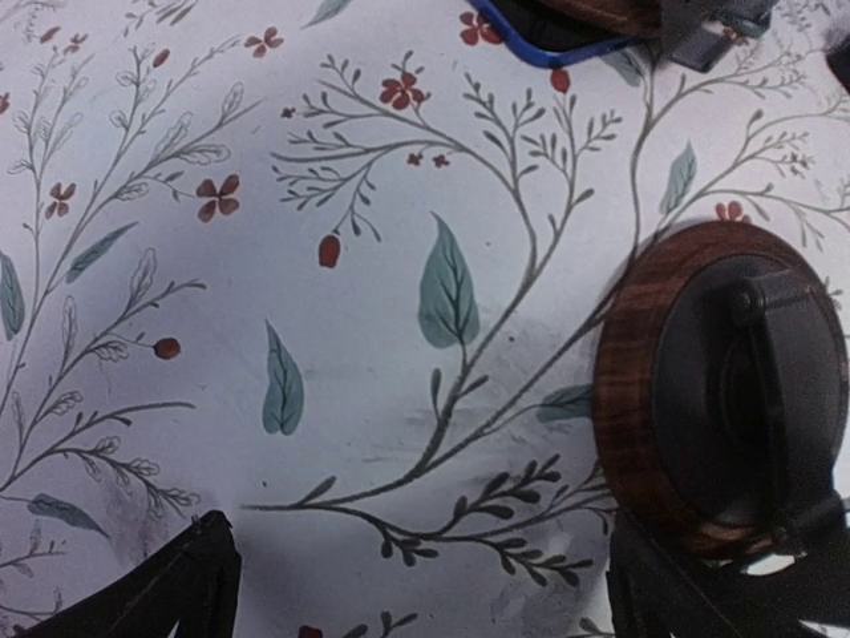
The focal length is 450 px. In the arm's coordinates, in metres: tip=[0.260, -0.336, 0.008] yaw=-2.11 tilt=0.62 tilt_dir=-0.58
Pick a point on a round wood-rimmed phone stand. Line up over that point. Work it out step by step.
Round wood-rimmed phone stand: pixel (678, 408)
Where the gripper would land: (422, 537)
Offset right in the image ≈ 0.056 m
Offset up in the image ≈ 0.029 m
Image right, in the arm's axes = (cos(yaw), sin(yaw)) = (cos(-2.11), sin(-2.11)) = (-0.513, -0.858)
Image up, in the arm's axes = (-sin(yaw), cos(yaw)) = (0.858, -0.513)
Move = offset right × image right + offset up × image up = 0.056 × (-0.513, -0.858) + 0.029 × (0.858, -0.513) = (-0.004, -0.063) m
New position = tip + move = (0.260, -0.336) + (-0.004, -0.063) = (0.256, -0.399) m
Distance to move = √((-0.004)² + (-0.063)²) = 0.063 m
Lined up before moving (within 0.02 m)? 0.063 ≥ 0.02, so no
